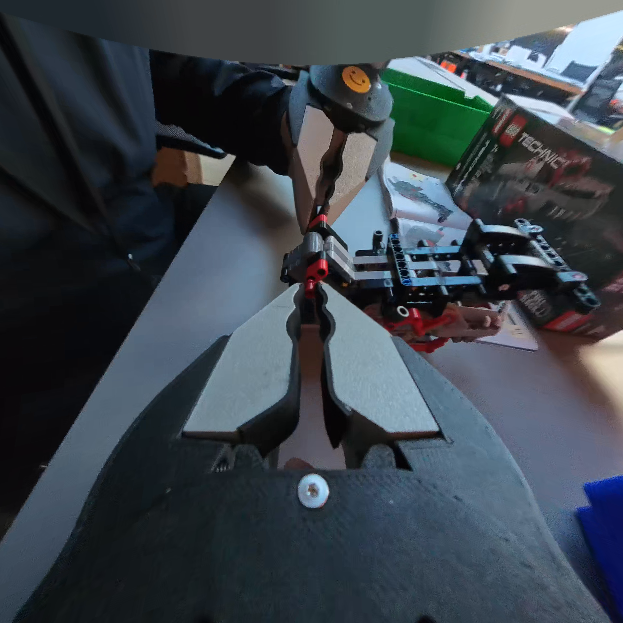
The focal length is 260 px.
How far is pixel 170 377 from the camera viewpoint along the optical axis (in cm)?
17.2

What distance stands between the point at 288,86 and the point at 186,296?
26.1 cm

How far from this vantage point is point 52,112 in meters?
0.16

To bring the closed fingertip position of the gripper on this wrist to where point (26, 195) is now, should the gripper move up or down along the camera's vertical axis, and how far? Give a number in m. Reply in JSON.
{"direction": "up", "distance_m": 0.058}

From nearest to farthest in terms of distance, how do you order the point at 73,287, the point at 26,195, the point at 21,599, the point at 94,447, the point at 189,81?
the point at 21,599 → the point at 94,447 → the point at 26,195 → the point at 73,287 → the point at 189,81

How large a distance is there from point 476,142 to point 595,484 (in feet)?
1.58

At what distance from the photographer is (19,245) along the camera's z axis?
0.17 m

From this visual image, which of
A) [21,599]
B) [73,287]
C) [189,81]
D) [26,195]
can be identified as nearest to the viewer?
[21,599]

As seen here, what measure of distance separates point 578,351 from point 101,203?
462 millimetres

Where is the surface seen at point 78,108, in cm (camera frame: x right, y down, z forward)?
(-15.8, -13.8, 17.7)

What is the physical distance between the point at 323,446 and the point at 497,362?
185 millimetres

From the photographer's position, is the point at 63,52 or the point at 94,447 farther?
the point at 63,52

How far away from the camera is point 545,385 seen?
235 millimetres

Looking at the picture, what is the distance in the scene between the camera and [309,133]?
0.20m

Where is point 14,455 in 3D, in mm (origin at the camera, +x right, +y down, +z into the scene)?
(-245, 119, 216)

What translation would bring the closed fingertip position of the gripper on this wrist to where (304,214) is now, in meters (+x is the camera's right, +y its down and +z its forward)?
(-0.005, -0.057, 0.039)

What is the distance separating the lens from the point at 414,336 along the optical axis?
181mm

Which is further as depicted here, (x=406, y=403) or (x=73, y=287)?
(x=73, y=287)

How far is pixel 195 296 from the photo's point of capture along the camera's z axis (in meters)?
0.22

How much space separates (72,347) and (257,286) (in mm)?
160

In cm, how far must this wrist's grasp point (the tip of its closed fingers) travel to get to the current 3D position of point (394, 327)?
6.3

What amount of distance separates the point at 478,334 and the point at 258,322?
0.15m

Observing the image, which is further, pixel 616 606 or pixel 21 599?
pixel 616 606

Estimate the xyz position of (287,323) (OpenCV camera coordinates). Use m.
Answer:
(-0.009, 0.005, 0.102)

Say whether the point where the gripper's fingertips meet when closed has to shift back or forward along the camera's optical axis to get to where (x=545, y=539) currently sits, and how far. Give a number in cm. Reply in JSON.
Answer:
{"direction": "back", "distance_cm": 10.6}

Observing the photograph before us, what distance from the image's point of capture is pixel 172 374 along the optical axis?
0.17m

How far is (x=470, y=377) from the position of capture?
8.79 inches
